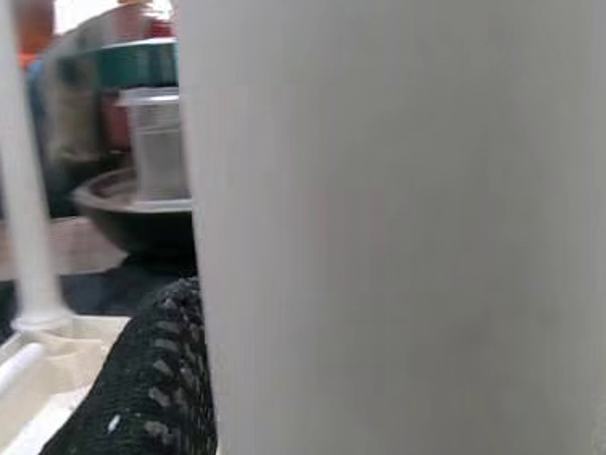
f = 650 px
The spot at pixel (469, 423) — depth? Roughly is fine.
2 inches
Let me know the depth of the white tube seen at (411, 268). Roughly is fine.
2 inches
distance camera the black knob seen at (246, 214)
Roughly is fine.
Not in frame
